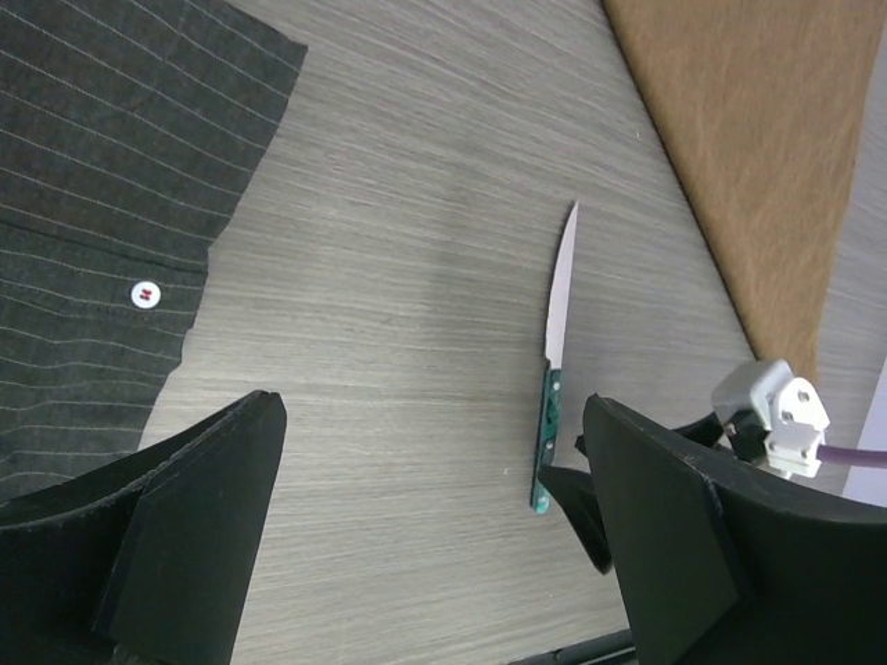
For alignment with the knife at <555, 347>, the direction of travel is right.
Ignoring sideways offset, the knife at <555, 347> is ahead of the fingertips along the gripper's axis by 16.7 cm.
